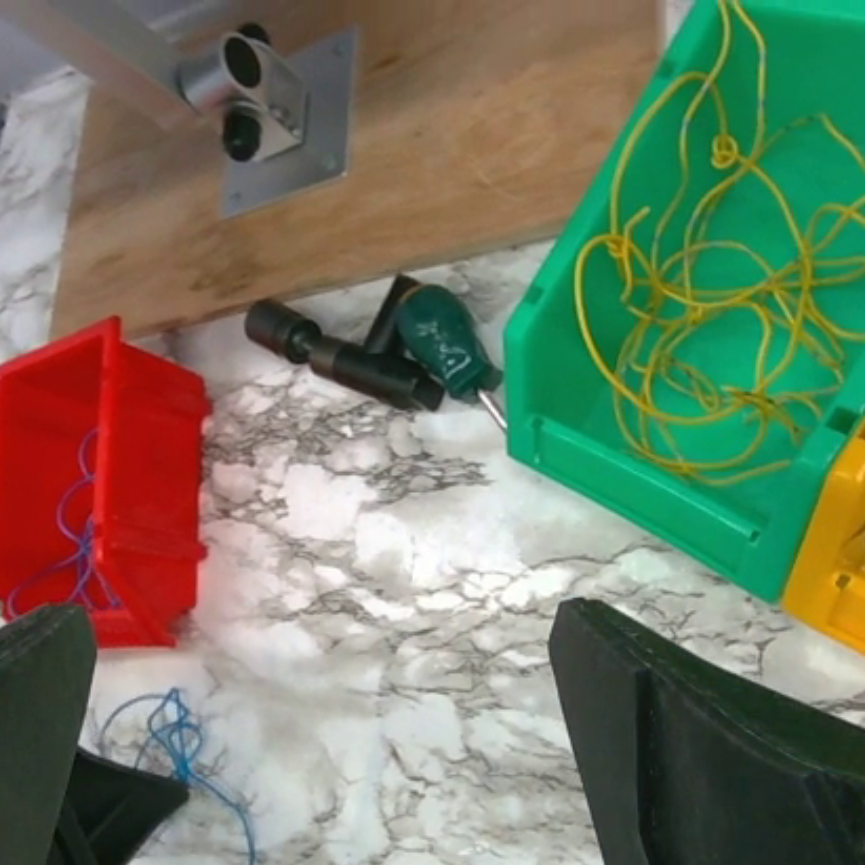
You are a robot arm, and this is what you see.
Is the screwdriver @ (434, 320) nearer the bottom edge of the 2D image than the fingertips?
No
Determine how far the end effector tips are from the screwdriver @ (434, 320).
26.4 cm
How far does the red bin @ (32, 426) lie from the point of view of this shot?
52.5 cm
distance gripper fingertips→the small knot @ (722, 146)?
26.9 cm
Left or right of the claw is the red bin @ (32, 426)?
Left
